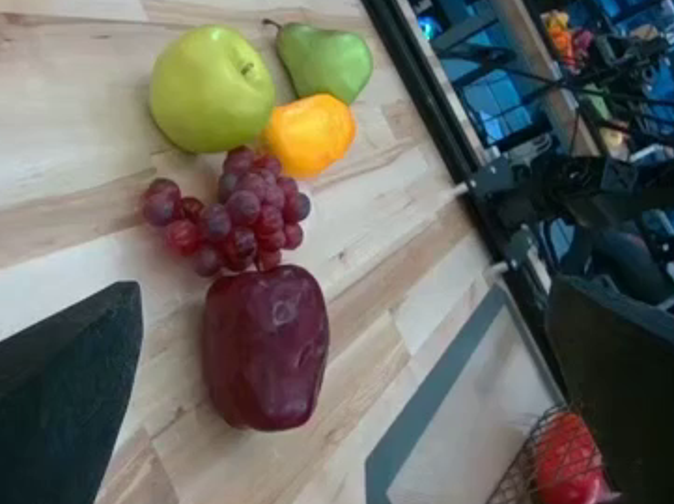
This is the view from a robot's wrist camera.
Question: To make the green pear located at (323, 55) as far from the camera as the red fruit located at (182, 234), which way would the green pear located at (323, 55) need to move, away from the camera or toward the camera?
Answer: toward the camera

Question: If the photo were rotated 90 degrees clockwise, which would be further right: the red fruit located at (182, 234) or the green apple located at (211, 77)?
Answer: the green apple

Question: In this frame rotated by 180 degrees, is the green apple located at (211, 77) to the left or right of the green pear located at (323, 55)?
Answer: right

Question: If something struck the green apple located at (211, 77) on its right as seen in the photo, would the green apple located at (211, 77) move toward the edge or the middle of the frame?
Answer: the edge

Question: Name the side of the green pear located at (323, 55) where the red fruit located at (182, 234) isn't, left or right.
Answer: right

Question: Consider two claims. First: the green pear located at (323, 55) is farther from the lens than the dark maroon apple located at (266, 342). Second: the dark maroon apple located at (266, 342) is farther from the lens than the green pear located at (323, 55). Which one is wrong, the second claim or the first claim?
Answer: the second claim

